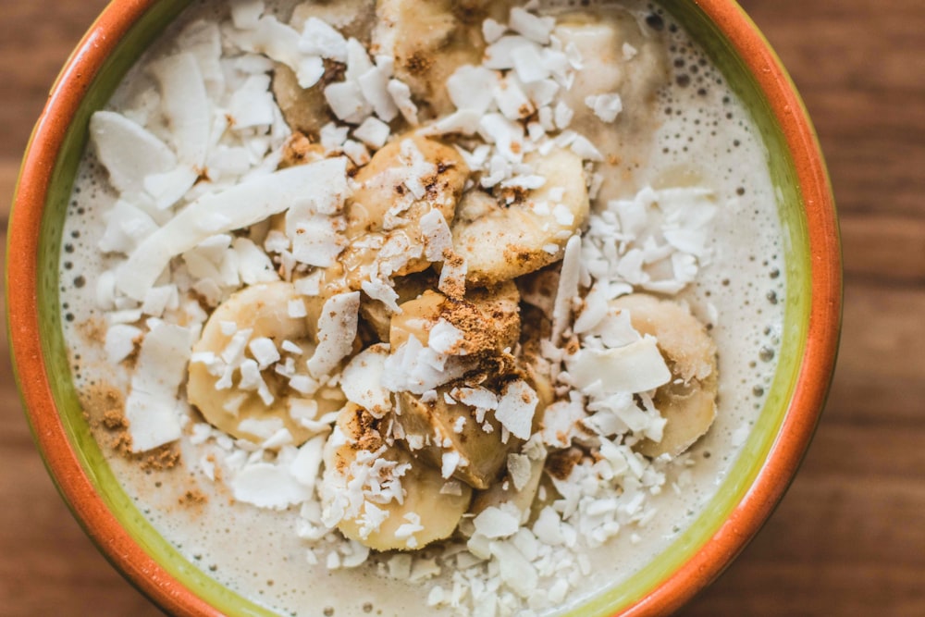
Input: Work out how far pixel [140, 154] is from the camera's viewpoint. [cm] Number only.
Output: 20.9
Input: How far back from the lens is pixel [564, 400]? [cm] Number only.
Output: 20.8
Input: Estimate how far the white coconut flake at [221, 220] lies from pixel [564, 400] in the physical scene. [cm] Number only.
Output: 6.6
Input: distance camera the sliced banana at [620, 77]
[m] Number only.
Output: 0.210
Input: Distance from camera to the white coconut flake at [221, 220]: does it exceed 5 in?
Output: yes
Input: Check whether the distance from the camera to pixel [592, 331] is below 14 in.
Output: yes
